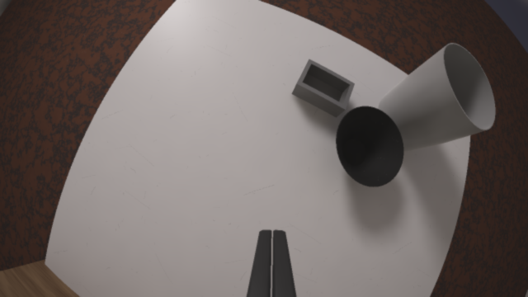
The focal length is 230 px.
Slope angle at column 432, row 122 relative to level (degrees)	89
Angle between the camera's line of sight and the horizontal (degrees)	78
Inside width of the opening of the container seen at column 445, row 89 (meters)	0.12
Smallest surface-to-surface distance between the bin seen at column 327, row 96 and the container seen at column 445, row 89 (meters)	0.07
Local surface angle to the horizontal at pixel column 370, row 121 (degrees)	59
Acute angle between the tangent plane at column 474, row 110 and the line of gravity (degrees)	0
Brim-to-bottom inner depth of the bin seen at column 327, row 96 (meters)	0.03
